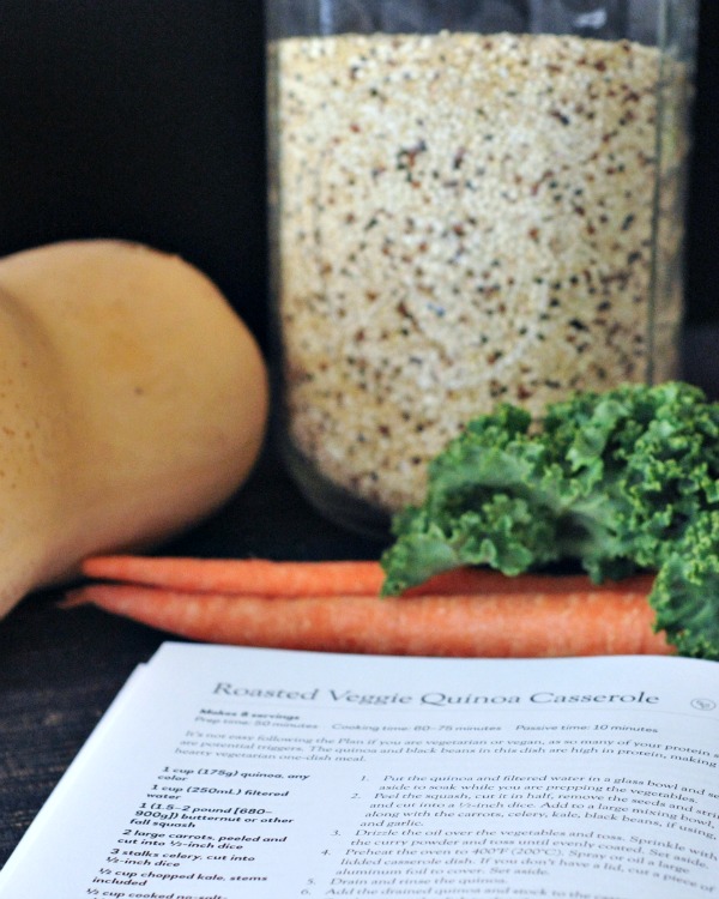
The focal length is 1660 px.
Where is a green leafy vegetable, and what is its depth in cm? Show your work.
Position in the image: (581, 501)
Endpoints: (399, 513), (718, 501)
Apparent size = sqrt((718 - 399)**2 + (513 - 501)**2) = 319 px
Actual size ~ 9.7 cm
Distance from the camera = focal length * actual size / apparent size = 1660 * 9.7 / 319 = 50.5 cm
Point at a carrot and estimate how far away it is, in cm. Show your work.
Position in the image: (410, 620)
Endpoints: (70, 605), (664, 639)
Apparent size = sqrt((664 - 70)**2 + (639 - 605)**2) = 595 px
Actual size ~ 18.8 cm
Distance from the camera = focal length * actual size / apparent size = 1660 * 18.8 / 595 = 52.5 cm
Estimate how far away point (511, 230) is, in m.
0.551
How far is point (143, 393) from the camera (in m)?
0.570
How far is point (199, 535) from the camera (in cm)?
61.5
